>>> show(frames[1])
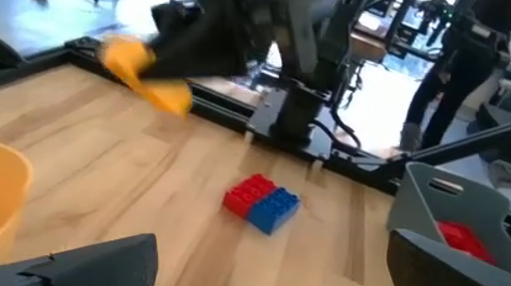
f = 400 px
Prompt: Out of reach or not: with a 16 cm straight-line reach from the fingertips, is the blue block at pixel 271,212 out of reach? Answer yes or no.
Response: yes

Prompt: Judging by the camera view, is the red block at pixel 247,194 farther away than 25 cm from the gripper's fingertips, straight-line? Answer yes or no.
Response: yes

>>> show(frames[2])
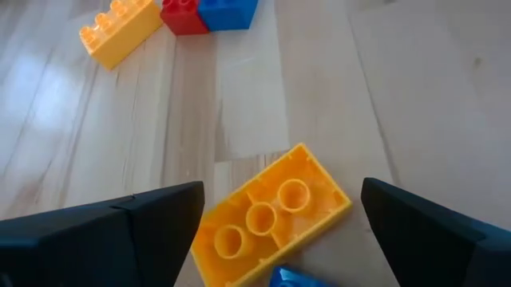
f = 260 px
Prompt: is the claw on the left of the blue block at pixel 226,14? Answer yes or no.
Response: no

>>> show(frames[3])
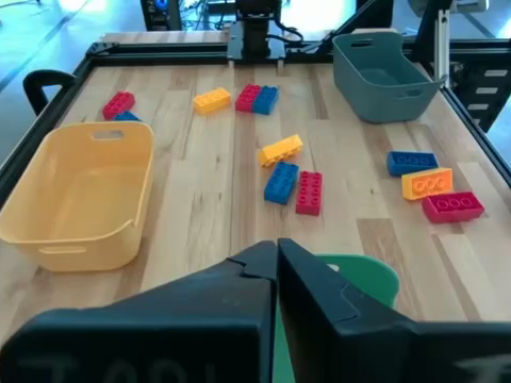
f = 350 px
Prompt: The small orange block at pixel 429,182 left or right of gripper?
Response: right

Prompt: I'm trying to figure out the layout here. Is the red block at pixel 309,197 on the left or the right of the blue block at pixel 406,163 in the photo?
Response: left

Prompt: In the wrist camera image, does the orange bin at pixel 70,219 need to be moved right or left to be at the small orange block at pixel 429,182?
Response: right

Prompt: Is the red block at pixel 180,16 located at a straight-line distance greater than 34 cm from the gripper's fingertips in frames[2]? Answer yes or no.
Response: no

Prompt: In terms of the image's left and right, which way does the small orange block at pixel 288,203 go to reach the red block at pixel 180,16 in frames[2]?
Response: left

